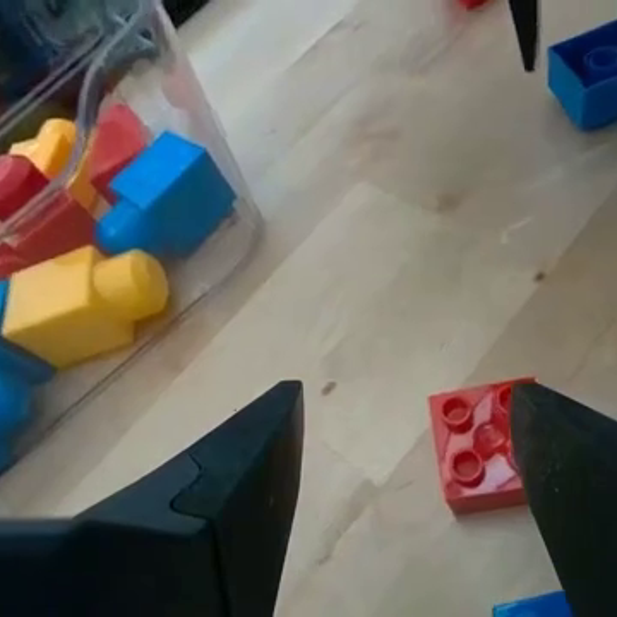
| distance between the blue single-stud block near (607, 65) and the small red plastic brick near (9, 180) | 24.9cm. |
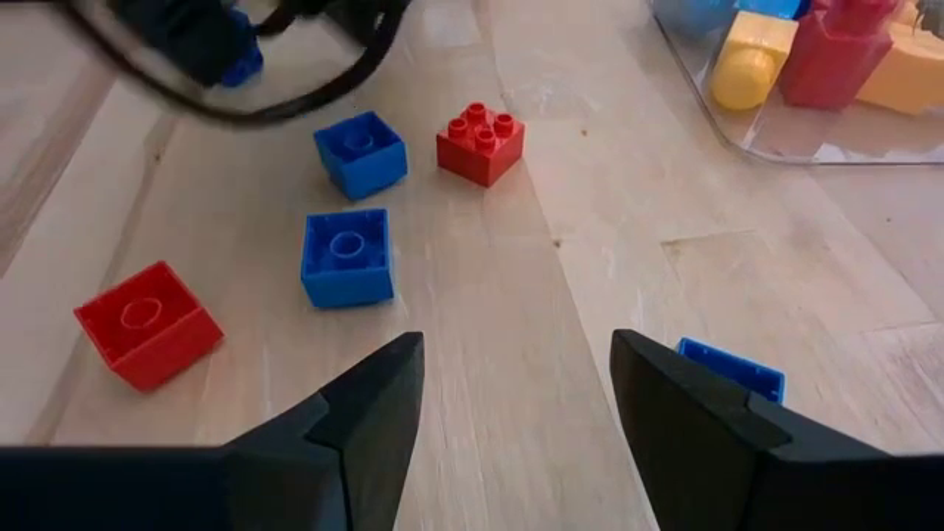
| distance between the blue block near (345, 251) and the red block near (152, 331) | 7.0cm. |
